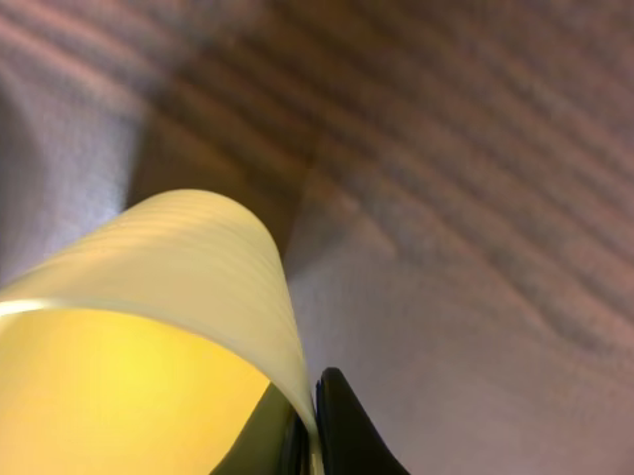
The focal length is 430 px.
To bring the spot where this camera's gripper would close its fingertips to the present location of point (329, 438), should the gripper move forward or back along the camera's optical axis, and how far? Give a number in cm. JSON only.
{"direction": "back", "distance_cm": 3.2}

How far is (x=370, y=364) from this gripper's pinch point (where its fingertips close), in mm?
86

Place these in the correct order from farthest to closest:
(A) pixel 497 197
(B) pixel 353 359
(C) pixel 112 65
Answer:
(B) pixel 353 359 > (A) pixel 497 197 > (C) pixel 112 65

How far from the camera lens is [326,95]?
132 millimetres

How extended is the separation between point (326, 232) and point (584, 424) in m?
0.15

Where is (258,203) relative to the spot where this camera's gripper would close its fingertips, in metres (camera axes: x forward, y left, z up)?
(0.049, 0.015, 0.045)

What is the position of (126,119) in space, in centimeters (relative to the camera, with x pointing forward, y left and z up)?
(13.0, 5.9, 3.7)

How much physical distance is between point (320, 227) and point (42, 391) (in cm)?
9.4

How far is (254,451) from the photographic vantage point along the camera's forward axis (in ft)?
0.20

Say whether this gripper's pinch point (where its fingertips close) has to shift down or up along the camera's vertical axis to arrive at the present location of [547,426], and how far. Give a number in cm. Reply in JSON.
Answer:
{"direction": "down", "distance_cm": 5.2}

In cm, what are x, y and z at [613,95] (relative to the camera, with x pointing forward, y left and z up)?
(13.9, -9.4, 4.5)

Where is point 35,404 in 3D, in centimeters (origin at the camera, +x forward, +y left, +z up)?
(10.6, 7.2, -4.3)

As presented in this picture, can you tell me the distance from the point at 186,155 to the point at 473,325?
12.5 cm

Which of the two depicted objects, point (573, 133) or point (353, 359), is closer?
point (573, 133)

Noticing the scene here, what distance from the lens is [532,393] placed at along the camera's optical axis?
187mm

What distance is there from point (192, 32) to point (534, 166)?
117 millimetres

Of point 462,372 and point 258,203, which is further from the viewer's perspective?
point 462,372

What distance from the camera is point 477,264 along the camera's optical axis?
0.16m

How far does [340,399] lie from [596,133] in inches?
5.06

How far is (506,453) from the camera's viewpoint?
0.20 m

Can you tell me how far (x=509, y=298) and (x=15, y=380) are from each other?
0.16 metres

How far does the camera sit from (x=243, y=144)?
0.14 meters

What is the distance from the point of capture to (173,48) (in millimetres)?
123

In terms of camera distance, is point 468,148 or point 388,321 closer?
point 468,148

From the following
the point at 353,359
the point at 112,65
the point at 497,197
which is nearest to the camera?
the point at 112,65

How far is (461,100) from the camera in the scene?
13.6 cm

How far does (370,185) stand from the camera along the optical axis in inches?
5.69
